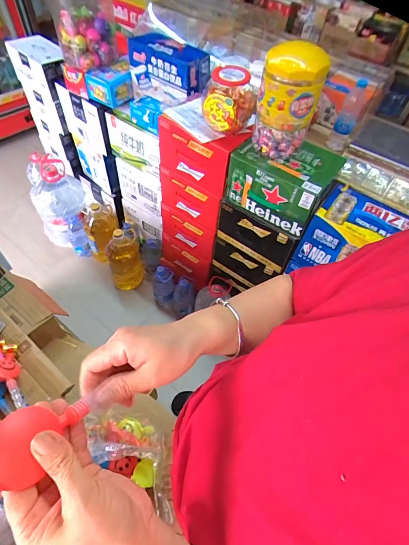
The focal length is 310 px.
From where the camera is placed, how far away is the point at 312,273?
38.3 centimetres

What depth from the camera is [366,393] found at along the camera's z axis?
0.682ft

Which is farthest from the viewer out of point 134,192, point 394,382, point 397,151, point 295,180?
point 134,192

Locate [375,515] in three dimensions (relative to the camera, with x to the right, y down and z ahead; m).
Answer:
(0.096, 0.137, 0.175)

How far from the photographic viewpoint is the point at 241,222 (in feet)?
3.36

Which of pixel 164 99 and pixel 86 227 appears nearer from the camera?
pixel 164 99

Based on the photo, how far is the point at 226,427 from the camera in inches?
12.24

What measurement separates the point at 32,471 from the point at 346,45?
221.4 centimetres

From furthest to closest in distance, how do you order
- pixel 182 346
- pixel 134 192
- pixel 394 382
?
pixel 134 192 → pixel 182 346 → pixel 394 382

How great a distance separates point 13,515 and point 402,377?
0.936 feet

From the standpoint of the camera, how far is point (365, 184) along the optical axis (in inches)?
37.19

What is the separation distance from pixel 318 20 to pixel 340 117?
125.1cm

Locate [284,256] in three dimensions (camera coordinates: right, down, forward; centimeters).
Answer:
(26.1, -5.3, 101.2)

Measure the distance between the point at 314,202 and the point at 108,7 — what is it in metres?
1.16

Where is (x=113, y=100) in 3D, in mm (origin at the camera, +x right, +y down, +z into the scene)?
(-360, -679, 1221)

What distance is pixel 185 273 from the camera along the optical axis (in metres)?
1.46

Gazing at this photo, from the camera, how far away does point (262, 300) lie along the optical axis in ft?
1.30

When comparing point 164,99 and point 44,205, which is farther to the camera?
point 44,205

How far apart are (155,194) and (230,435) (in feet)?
3.94

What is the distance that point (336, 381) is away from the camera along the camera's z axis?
230 mm

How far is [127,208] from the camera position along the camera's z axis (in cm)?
154.5

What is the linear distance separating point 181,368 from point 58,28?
1.42m

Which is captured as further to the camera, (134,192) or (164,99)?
(134,192)
